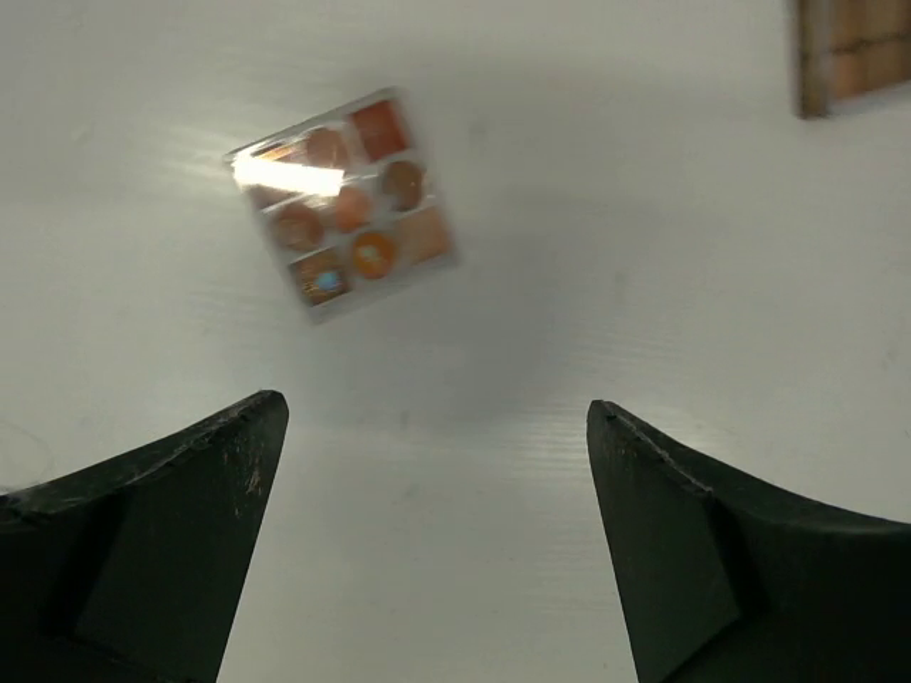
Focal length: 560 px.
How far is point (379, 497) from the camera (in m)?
0.261
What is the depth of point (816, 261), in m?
0.253
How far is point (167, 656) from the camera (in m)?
0.092
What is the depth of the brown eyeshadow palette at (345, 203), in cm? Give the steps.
Physical size ≈ 6.9 cm
Edges: (309, 119), (382, 289)
Size in the image = √((382 - 309)² + (289 - 119)²) = 185 px
Depth = focal length × physical size / size in the image = 560 × 6.9 / 185 = 20.9 cm
